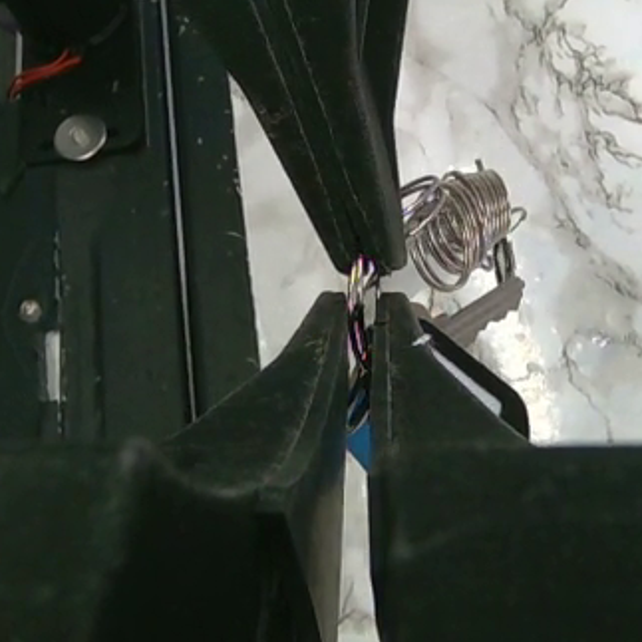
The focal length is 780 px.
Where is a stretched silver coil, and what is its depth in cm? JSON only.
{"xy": [460, 213], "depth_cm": 17.2}
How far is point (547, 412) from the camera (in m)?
0.37
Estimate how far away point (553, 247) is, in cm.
40.2
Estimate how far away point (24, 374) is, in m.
0.39
